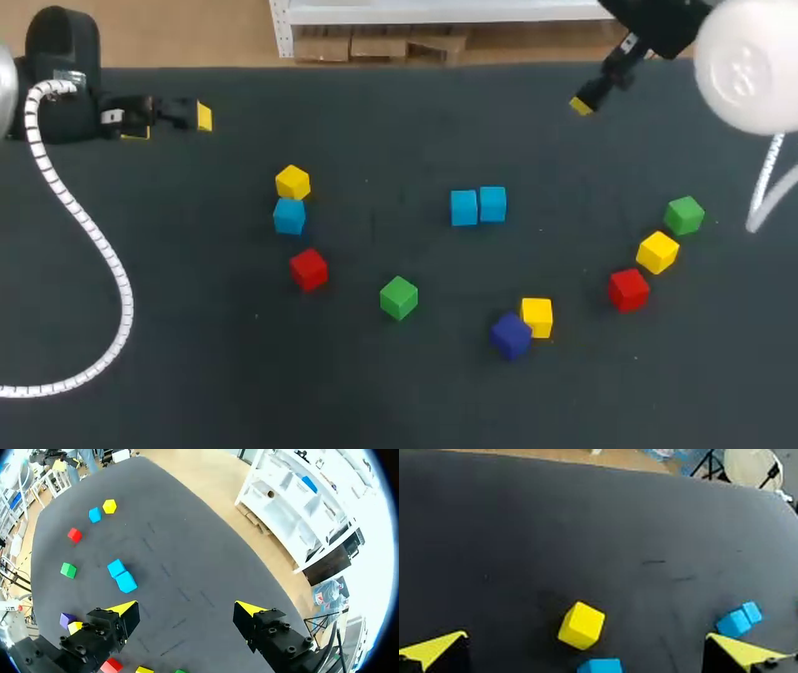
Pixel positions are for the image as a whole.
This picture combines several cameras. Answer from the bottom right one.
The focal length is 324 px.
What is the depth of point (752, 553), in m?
0.543
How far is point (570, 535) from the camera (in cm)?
38.6
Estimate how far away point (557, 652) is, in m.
0.281
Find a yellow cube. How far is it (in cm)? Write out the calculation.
Position in the image: (580, 624)
Edges: (563, 617), (599, 635)
Span in pixels = sqrt((599 - 563)^2 + (635 - 617)^2) = 40 px
True span: about 3.6 cm
Distance = focal length * true span / span in pixels = 324 * 3.6 / 40 = 29.2 cm
